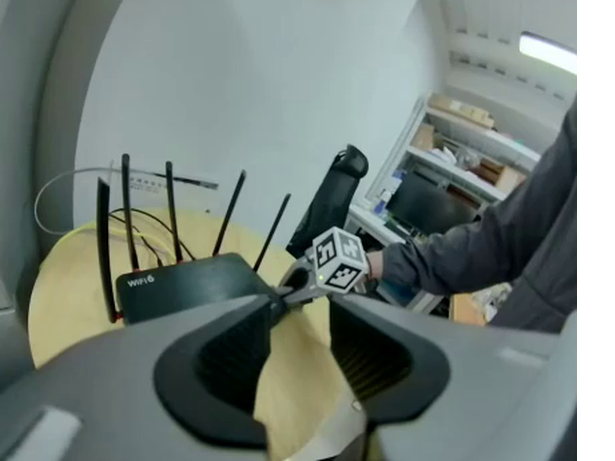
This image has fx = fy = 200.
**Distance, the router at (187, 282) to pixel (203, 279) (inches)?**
1.2

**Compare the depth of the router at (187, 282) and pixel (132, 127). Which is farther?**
pixel (132, 127)

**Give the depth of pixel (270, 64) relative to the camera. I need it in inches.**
18.0

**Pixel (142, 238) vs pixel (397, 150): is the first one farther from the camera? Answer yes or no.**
No.

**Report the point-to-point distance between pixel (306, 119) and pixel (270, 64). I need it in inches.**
9.4

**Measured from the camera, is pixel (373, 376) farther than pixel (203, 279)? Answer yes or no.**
No.

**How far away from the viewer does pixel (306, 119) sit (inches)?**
25.7

